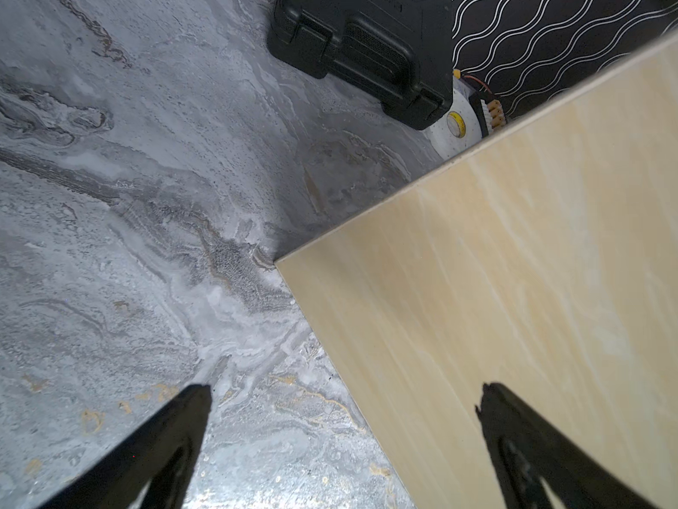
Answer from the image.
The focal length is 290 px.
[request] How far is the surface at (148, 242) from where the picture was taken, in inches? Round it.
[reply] 10 inches
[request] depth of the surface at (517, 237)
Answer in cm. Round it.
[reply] 13 centimeters
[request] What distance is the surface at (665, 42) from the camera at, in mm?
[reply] 83 millimeters
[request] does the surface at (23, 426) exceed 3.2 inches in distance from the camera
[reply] yes
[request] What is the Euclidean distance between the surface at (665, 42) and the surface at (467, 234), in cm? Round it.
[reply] 9 centimeters
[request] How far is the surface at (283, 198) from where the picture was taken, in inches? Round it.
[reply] 12 inches
